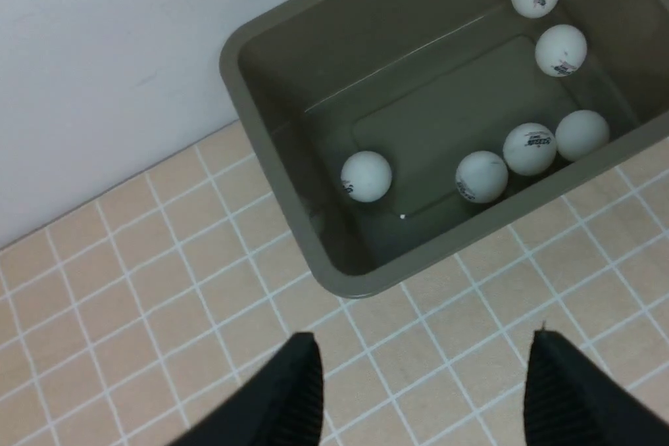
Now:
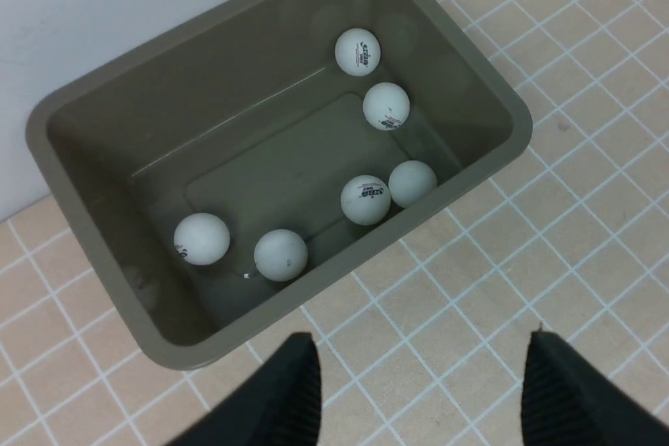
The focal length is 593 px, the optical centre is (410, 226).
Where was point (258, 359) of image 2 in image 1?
[410, 297]
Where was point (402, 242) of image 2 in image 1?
[564, 197]
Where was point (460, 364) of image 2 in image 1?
[615, 328]
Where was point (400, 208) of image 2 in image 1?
[566, 161]
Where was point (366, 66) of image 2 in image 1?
[543, 6]
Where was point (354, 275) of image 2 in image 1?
[509, 226]
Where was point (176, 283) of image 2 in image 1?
[340, 217]
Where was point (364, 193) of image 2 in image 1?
[530, 142]
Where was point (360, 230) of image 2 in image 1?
[522, 181]
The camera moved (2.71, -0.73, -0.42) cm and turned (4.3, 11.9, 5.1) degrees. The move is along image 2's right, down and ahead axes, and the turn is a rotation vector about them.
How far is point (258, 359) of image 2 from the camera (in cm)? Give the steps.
In image 1: (410, 297)
Lens distortion: small
With the camera's turn undone = (410, 297) rotated by (-4.3, -11.9, -5.1) degrees = (293, 350)
Disparity in x = 293 - 258 = 35 px
Pixels from centre = 293 - 410 = -117 px
Depth = (focal length * move right - pixels from centre * move ahead) / disparity = (593 * 2.71 - (-117) * (-0.42)) / 35 = (1607.03 - 49.14) / 35 = 1557.89 / 35 = 44.5 cm
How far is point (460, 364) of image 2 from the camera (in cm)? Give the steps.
In image 1: (615, 328)
Lens distortion: small
With the camera's turn undone = (615, 328) rotated by (-4.3, -11.9, -5.1) degrees = (496, 356)
Disparity in x = 496 - 460 = 36 px
Pixels from centre = 496 - 410 = 86 px
Depth = (focal length * move right - pixels from centre * move ahead) / disparity = (593 * 2.71 - 86 * (-0.42)) / 36 = (1607.03 - (-36.12)) / 36 = 1643.15 / 36 = 45.6 cm
